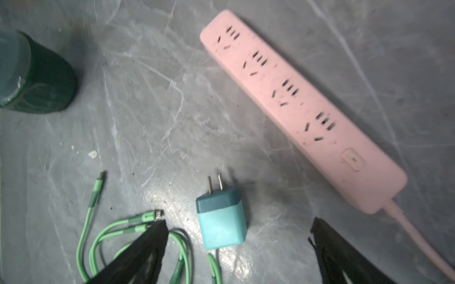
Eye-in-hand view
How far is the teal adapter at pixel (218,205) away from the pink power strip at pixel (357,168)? 121 mm.
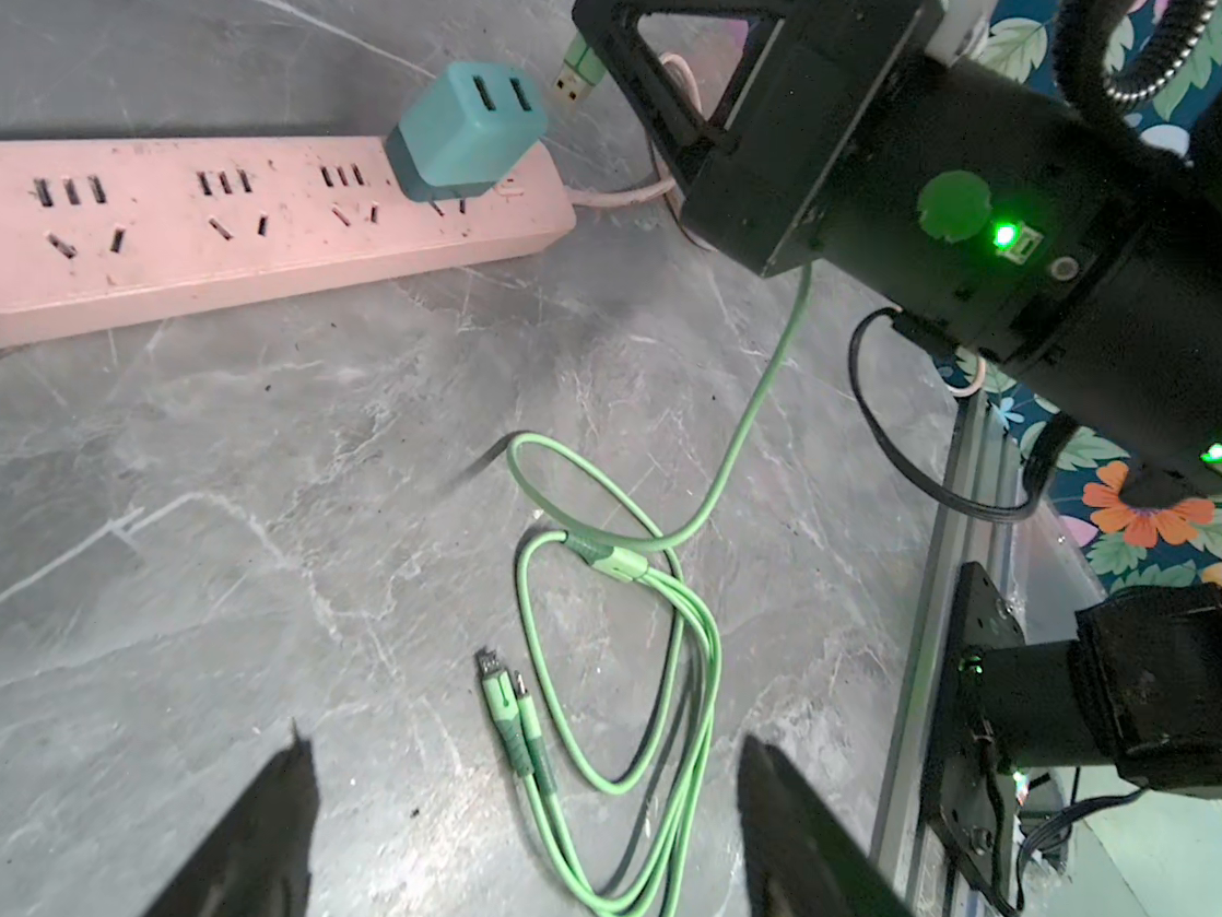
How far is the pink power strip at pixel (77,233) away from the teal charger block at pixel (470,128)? 118 mm.
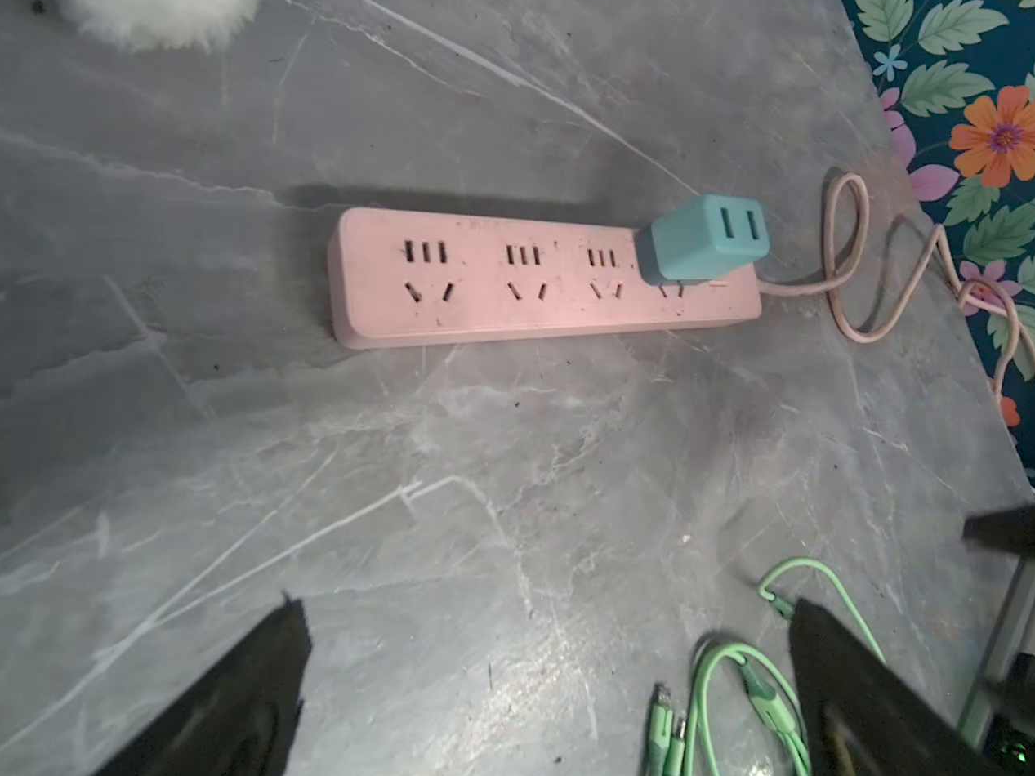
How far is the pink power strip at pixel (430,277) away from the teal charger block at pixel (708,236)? 114 mm.
